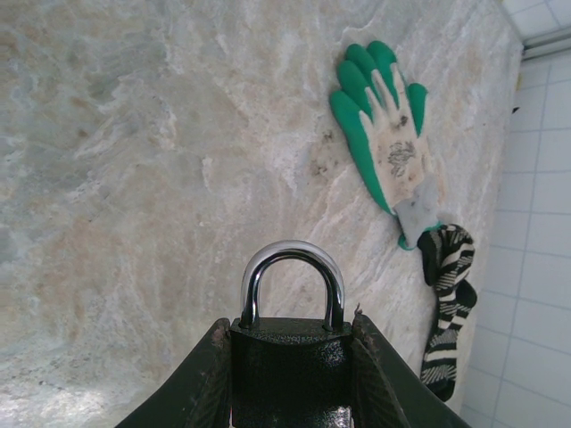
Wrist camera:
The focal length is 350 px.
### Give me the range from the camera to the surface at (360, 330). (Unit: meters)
0.082

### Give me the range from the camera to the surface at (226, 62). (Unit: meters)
0.252

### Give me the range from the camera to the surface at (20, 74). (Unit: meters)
0.181

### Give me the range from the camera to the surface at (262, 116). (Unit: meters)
0.274

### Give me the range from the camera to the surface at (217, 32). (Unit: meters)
0.247

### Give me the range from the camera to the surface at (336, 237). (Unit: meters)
0.334

